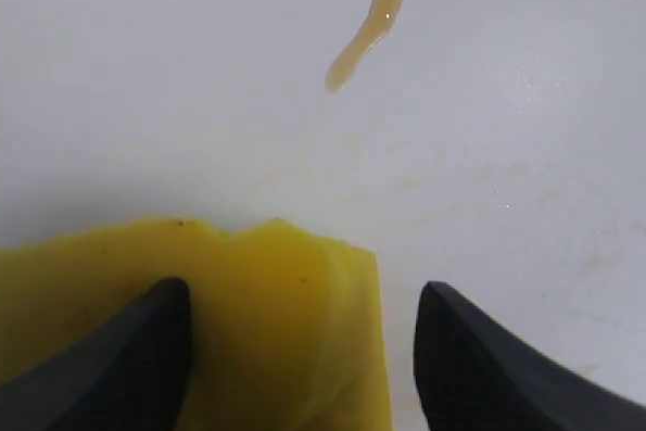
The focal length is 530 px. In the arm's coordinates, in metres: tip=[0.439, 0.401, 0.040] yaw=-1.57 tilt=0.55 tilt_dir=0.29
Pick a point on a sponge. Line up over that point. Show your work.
Sponge: at (266, 274)
Spot straight below the gripper: (304, 348)
Offset right in the picture ≈ -0.009 m
Offset up in the picture ≈ 0.016 m
Picture right, in the arm's axes = (cos(yaw), sin(yaw)) = (cos(-1.57), sin(-1.57)) = (0.001, -1.000)
Picture up, in the arm's axes = (-sin(yaw), cos(yaw)) = (1.000, 0.001)
Move = offset right · picture right + offset up · picture up = -0.009 · (0.001, -1.000) + 0.016 · (1.000, 0.001) = (0.016, 0.009) m
Goal = tip + move = (0.439, 0.401) + (0.016, 0.009) = (0.455, 0.410) m
Distance to move = √(0.016² + 0.009²) = 0.018 m
Lined up already (within 0.02 m)? 0.018 < 0.02, so yes
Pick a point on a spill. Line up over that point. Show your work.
Spill: at (364, 38)
Spot straight below the gripper: (304, 348)
Offset right in the picture ≈ 0.012 m
Offset up in the picture ≈ 0.100 m
Picture right, in the arm's axes = (cos(yaw), sin(yaw)) = (cos(-1.57), sin(-1.57)) = (0.001, -1.000)
Picture up, in the arm's axes = (-sin(yaw), cos(yaw)) = (1.000, 0.001)
Move = offset right · picture right + offset up · picture up = 0.012 · (0.001, -1.000) + 0.100 · (1.000, 0.001) = (0.100, -0.012) m
Goal = tip + move = (0.439, 0.401) + (0.100, -0.012) = (0.539, 0.389) m
Distance to move = √(0.100² + (-0.012)²) = 0.101 m
Lined up already (within 0.02 m)? 0.101 ≥ 0.02, so no
